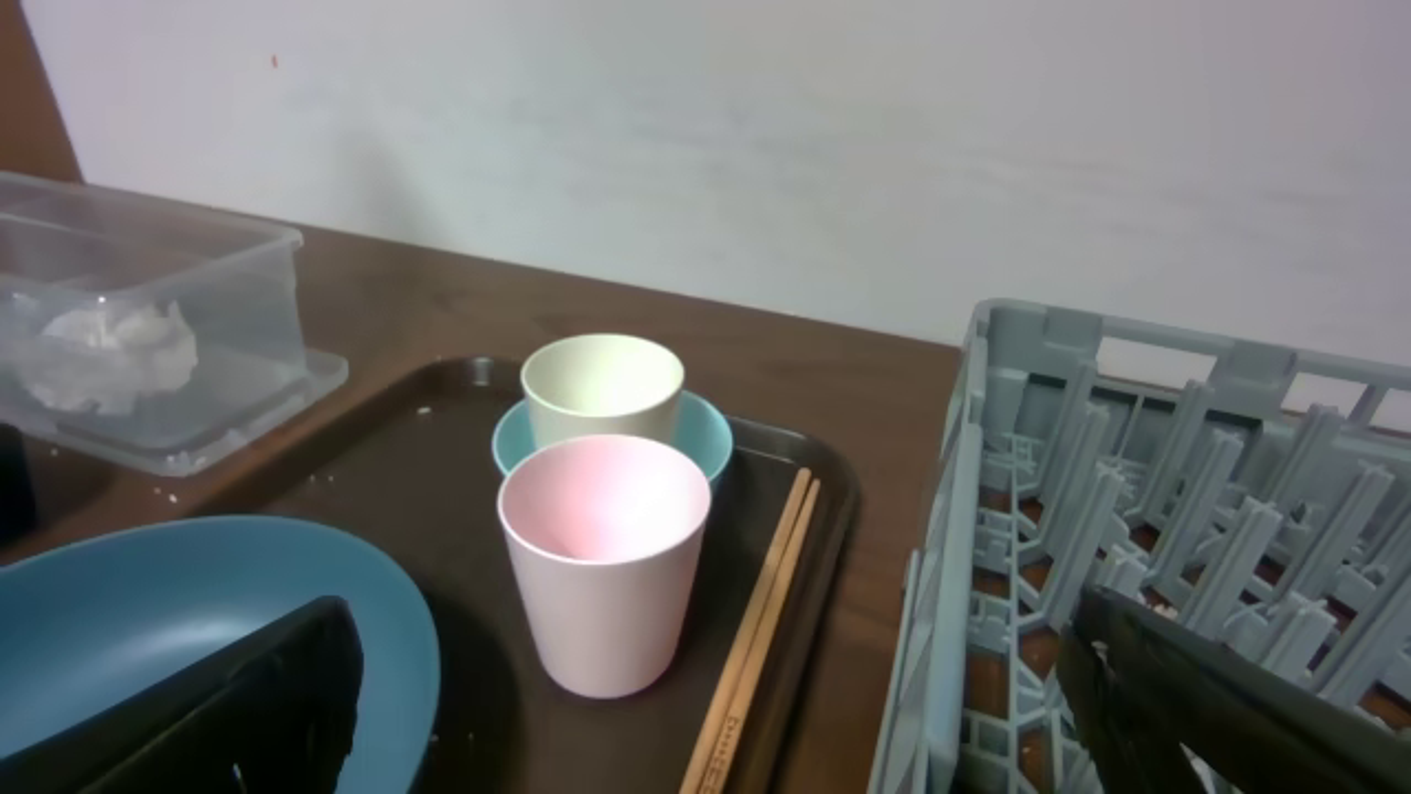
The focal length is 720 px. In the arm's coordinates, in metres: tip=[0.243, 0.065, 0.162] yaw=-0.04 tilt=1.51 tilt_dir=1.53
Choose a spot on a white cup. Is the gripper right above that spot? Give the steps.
White cup: at (600, 378)
Going straight down, the gripper lands: below the image
Offset right in the image ≈ -0.049 m
Offset up in the image ≈ 0.252 m
Image right, in the arm's axes = (cos(yaw), sin(yaw)) = (cos(-0.04), sin(-0.04)) = (0.999, -0.040)
Image up, in the arm's axes = (-sin(yaw), cos(yaw)) = (0.040, 0.999)
Move = offset right × image right + offset up × image up = -0.049 × (0.999, -0.040) + 0.252 × (0.040, 0.999) = (-0.039, 0.254) m
Goal = tip + move = (0.243, 0.065) + (-0.039, 0.254) = (0.204, 0.319) m
Distance to move = √((-0.039)² + 0.254²) = 0.257 m
Lined up (within 0.02 m)? 0.257 ≥ 0.02, so no
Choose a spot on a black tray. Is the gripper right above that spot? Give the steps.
Black tray: at (389, 475)
Going straight down, the gripper lands: below the image
Offset right in the image ≈ -0.172 m
Offset up in the image ≈ 0.263 m
Image right, in the arm's axes = (cos(yaw), sin(yaw)) = (cos(-0.04), sin(-0.04)) = (0.999, -0.040)
Image up, in the arm's axes = (-sin(yaw), cos(yaw)) = (0.040, 0.999)
Move = offset right × image right + offset up × image up = -0.172 × (0.999, -0.040) + 0.263 × (0.040, 0.999) = (-0.161, 0.270) m
Goal = tip + move = (0.243, 0.065) + (-0.161, 0.270) = (0.082, 0.335) m
Distance to move = √((-0.161)² + 0.270²) = 0.314 m
Lined up (within 0.02 m)? 0.314 ≥ 0.02, so no
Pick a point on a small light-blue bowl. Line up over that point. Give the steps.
Small light-blue bowl: at (702, 440)
Going straight down, the gripper lands: below the image
Offset right in the image ≈ 0.003 m
Offset up in the image ≈ 0.252 m
Image right, in the arm's axes = (cos(yaw), sin(yaw)) = (cos(-0.04), sin(-0.04)) = (0.999, -0.040)
Image up, in the arm's axes = (-sin(yaw), cos(yaw)) = (0.040, 0.999)
Move = offset right × image right + offset up × image up = 0.003 × (0.999, -0.040) + 0.252 × (0.040, 0.999) = (0.013, 0.252) m
Goal = tip + move = (0.243, 0.065) + (0.013, 0.252) = (0.256, 0.317) m
Distance to move = √(0.013² + 0.252²) = 0.252 m
Lined up to begin with (within 0.02 m)? 0.252 ≥ 0.02, so no
